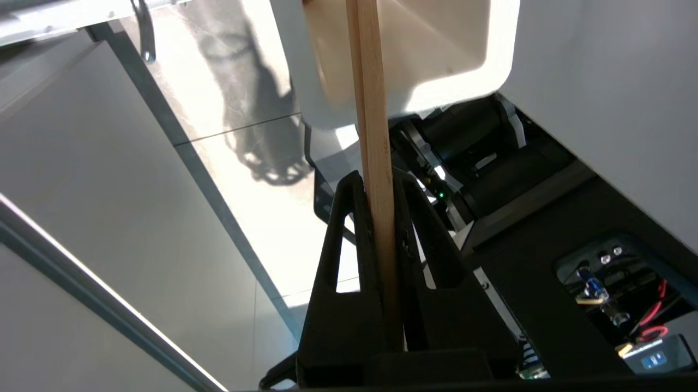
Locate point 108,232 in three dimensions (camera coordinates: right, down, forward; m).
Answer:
(-0.278, 0.037, 0.418)

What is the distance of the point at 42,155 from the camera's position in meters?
0.362

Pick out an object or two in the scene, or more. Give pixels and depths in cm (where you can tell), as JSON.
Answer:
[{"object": "white utensil holder", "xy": [463, 81], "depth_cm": 13.0}, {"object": "light-wood chopstick", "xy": [375, 125]}]

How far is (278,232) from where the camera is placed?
0.996 metres

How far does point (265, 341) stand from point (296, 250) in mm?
297

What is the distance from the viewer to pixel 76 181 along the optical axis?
1.289 feet

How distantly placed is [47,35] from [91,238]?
10.50 inches

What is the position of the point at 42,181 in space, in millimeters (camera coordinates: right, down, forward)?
(-300, -19, 352)

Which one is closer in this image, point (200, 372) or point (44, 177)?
point (44, 177)

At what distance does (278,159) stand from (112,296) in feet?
1.632

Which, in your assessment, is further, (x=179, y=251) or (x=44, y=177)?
(x=179, y=251)

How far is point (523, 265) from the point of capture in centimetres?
29.6

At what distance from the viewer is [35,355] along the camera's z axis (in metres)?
0.297

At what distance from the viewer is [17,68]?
15.84 inches

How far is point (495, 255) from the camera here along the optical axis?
1.059 ft

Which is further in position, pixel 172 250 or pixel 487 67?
pixel 172 250

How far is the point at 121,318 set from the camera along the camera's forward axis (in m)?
0.400

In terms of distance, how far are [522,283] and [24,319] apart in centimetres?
41.5
